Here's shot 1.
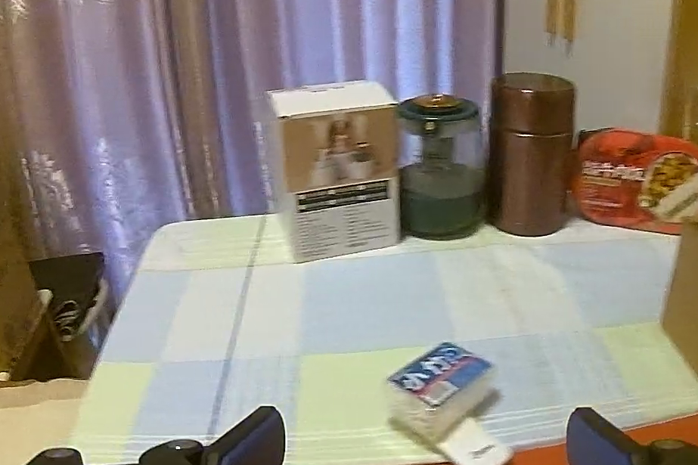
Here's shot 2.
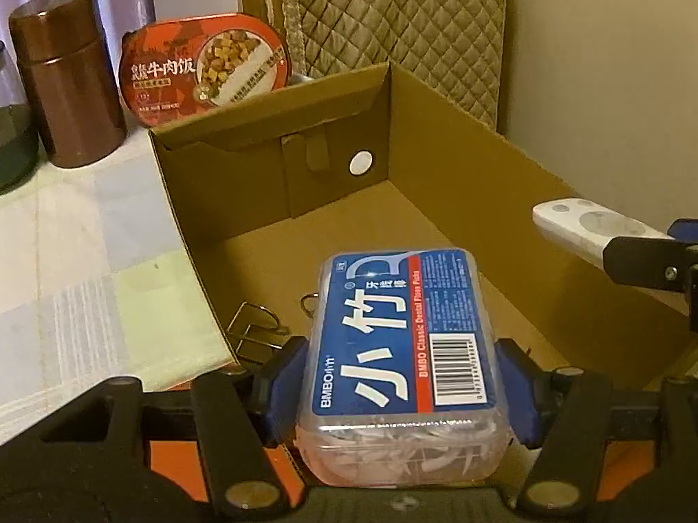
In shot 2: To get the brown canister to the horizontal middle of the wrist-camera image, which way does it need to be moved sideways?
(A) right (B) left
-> A
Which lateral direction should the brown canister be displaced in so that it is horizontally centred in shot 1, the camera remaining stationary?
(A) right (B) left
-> B
